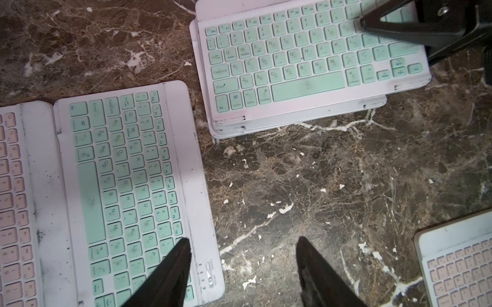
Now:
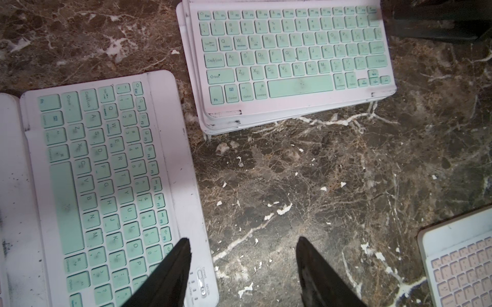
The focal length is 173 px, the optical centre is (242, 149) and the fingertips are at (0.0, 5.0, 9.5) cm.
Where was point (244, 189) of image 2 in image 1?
[249, 189]
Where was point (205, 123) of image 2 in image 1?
[214, 128]
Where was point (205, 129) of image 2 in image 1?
[214, 133]
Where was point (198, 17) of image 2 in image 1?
[205, 33]
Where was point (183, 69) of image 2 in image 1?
[195, 79]
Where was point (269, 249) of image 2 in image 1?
[271, 245]
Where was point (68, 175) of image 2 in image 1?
[93, 173]
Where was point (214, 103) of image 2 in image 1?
[220, 111]
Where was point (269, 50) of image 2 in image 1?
[273, 54]
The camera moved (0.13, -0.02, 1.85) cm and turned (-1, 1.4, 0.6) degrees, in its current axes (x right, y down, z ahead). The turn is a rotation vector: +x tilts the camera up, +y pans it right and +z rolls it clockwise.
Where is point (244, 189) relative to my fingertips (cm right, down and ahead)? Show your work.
Same point in image 1: (249, 189)
Lens distortion: small
Corrected for the turn = (249, 189) rotated by (1, -1.4, -0.6) degrees = (245, 186)
Shift in y = 186 - 189 = -3 px, too small to triangulate
Depth ~ 20.4 cm
Right of the camera ~ 0.3 cm
Down from the camera ~ 4.5 cm
Offset = (right, down, depth) - fingertips = (0.3, 4.5, 20.4) - (0.0, 5.0, 9.5) = (0.3, -0.5, 10.9) cm
Between the fingers? no
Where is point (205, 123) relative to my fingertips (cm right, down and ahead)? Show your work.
Same point in image 1: (214, 128)
Lens distortion: small
Corrected for the turn = (214, 128) rotated by (1, -1.4, -0.6) degrees = (209, 125)
Shift in x = 209 - 205 = 4 px, too small to triangulate
Depth ~ 18.7 cm
Right of the camera ~ -4.0 cm
Down from the camera ~ -2.6 cm
Offset = (right, down, depth) - fingertips = (-4.0, -2.6, 18.7) - (0.0, 5.0, 9.5) = (-4.0, -7.6, 9.2) cm
Between the fingers? no
